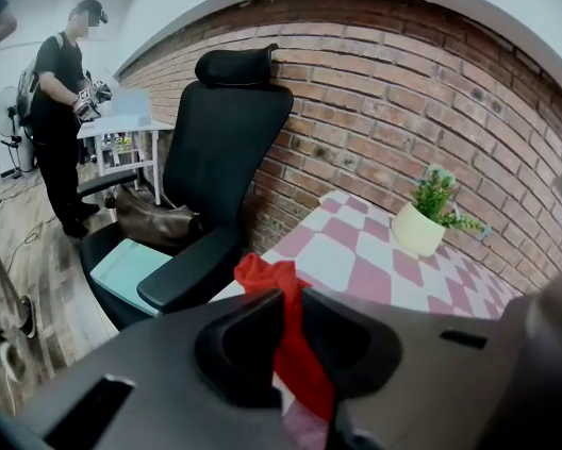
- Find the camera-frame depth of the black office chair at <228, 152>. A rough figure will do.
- Depth: 47 cm.
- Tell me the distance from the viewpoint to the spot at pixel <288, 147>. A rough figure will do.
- Approximately 53 cm.
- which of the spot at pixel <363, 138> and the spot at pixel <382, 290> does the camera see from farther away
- The spot at pixel <363, 138> is further.
